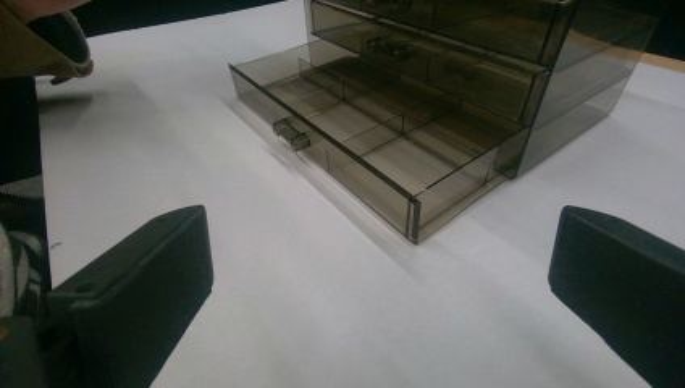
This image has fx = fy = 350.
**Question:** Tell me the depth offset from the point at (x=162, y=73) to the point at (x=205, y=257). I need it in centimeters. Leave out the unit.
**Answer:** -28.6

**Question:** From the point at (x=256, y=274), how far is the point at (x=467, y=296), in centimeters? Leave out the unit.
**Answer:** 10.1

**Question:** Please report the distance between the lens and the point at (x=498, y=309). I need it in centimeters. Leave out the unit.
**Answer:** 15.5

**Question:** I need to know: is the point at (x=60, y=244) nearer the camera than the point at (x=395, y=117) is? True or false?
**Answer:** true

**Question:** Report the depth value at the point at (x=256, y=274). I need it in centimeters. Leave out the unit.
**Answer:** 17.3

